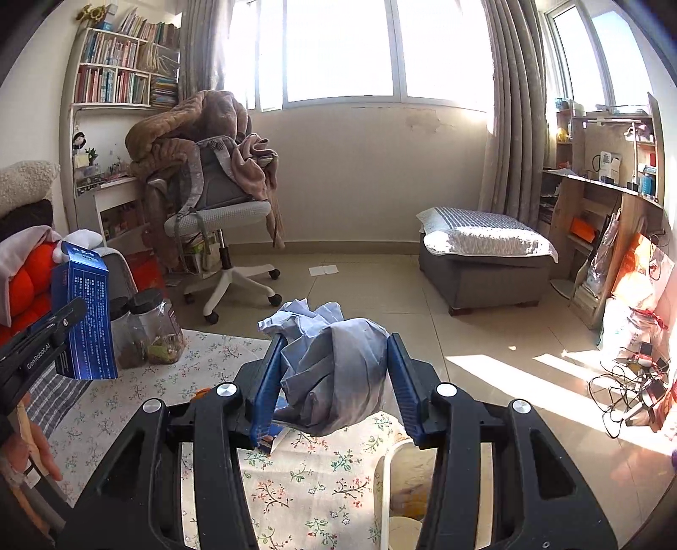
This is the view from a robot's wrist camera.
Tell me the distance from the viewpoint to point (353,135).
around 5.0 feet
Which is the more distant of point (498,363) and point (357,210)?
point (357,210)
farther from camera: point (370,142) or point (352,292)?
point (370,142)
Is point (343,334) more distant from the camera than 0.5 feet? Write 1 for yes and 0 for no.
0
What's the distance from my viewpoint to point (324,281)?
around 4.8 feet
